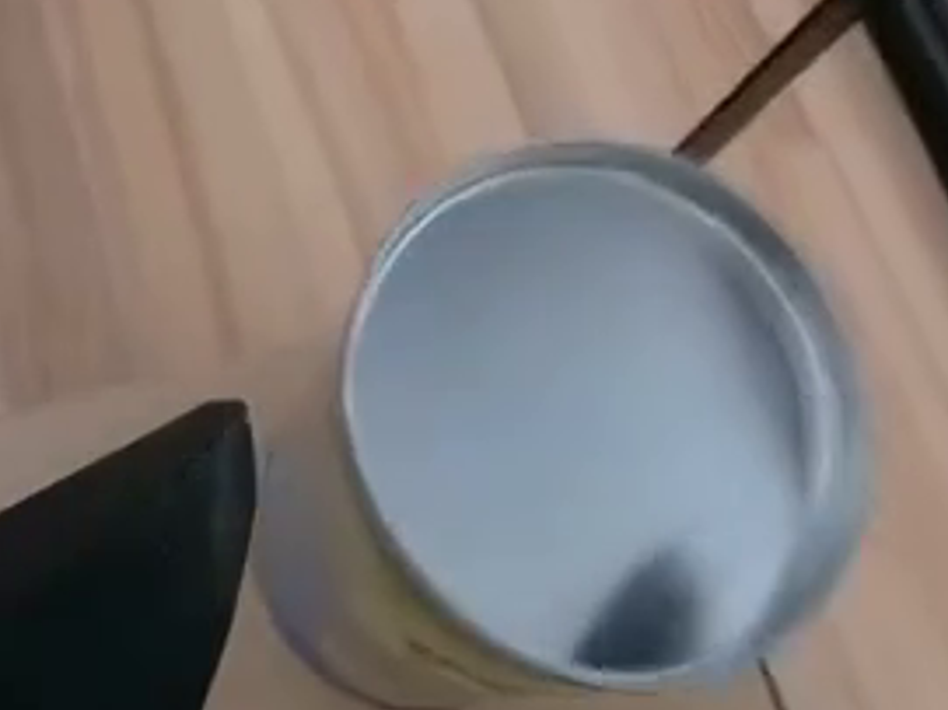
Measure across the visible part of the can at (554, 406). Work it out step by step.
Real size ≈ 6.5 cm
Edge pixels: (531, 148), (580, 691)
Size in the image = √((580 - 531)² + (691 - 148)²) = 545 px
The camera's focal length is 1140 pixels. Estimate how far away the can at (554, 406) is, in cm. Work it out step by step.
Depth = focal length · real size / size in the image = 1140 · 6.5 / 545 = 13.6 cm
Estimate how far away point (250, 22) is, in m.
0.302
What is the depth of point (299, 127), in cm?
29.4
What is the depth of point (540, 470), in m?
0.130
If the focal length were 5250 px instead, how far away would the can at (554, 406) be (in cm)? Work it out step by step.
Depth = focal length · real size / size in the image = 5250 · 6.5 / 545 = 62.6 cm
